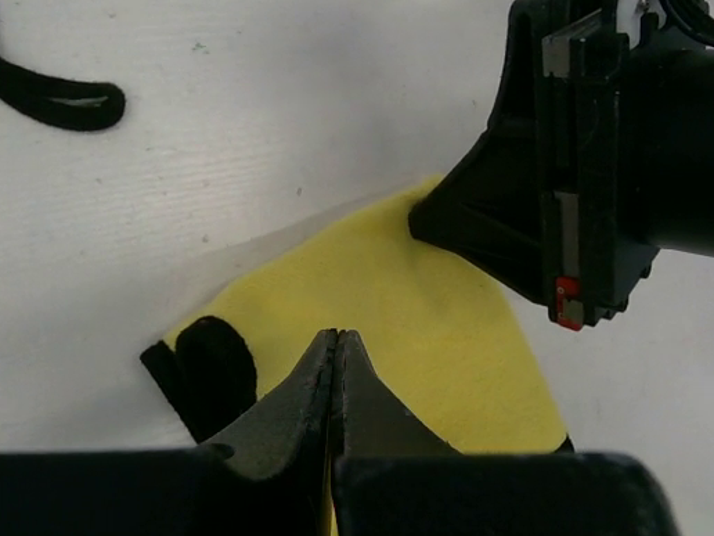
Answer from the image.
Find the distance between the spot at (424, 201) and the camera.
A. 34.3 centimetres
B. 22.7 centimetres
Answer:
B
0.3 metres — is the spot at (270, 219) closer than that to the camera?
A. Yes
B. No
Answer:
A
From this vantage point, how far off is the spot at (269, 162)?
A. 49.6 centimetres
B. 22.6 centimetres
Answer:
B
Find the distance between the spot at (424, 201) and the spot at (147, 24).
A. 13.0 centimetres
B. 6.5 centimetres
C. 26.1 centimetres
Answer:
A
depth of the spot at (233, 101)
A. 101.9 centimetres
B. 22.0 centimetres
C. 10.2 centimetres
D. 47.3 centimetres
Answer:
B
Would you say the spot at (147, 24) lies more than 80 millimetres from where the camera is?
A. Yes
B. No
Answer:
A
